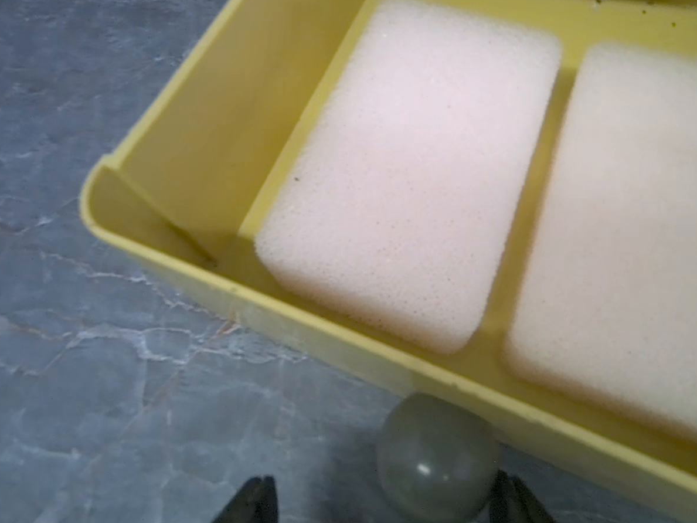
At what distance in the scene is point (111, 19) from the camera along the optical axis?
0.23 metres

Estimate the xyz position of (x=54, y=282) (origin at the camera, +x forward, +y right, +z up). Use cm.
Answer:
(16.3, -11.4, -0.8)

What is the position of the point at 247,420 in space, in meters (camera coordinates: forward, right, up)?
(0.131, -0.033, -0.049)

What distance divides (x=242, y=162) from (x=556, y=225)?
0.356 ft

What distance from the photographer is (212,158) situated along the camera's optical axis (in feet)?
0.44

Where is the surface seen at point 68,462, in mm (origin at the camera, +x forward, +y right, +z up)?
(134, -91, -62)

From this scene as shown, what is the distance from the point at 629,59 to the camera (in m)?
0.13

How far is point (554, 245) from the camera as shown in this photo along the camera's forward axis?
112 mm

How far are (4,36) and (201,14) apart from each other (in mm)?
108

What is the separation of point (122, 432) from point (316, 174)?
0.10m

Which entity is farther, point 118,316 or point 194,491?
point 118,316

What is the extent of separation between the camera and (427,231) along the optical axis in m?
0.12

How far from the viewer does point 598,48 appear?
136mm

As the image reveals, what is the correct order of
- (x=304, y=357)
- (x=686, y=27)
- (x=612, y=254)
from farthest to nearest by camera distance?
(x=686, y=27), (x=304, y=357), (x=612, y=254)

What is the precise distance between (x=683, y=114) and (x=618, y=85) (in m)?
0.02

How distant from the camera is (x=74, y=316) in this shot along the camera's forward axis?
0.15 meters

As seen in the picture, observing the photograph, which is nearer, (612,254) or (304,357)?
(612,254)

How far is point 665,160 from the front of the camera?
11.6 centimetres

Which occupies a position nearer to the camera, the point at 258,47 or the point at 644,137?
the point at 644,137

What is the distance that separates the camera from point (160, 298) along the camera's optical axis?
0.15 m

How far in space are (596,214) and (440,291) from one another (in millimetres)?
52

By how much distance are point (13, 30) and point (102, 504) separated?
238 millimetres

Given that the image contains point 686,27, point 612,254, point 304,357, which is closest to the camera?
point 612,254
